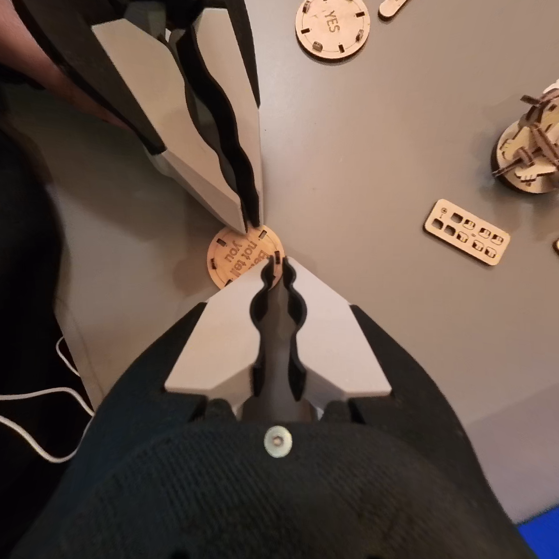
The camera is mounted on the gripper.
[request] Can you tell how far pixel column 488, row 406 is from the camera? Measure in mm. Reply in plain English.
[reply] The distance between the lens and pixel column 488, row 406 is 155 millimetres.
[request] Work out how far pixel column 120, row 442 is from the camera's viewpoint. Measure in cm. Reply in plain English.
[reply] Looking through the camera, pixel column 120, row 442 is about 5.3 centimetres away.
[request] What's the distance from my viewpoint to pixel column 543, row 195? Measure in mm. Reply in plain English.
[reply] The depth of pixel column 543, row 195 is 161 millimetres.
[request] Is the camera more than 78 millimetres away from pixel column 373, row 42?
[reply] yes
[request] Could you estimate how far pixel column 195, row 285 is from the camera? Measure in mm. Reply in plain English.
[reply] The distance from the camera to pixel column 195, row 285 is 162 millimetres.
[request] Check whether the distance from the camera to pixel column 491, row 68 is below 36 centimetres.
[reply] yes
